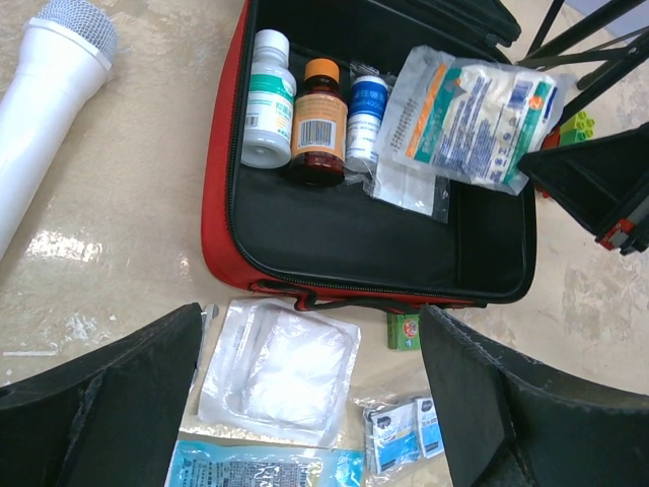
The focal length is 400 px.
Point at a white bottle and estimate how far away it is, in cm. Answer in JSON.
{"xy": [271, 95], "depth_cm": 27.7}
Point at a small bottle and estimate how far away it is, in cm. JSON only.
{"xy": [320, 109], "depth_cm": 29.6}
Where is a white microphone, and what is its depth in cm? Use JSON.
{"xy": [68, 48], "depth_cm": 23.2}
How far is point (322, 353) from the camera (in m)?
0.29
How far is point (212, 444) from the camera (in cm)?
26.3
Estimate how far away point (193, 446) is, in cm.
25.6
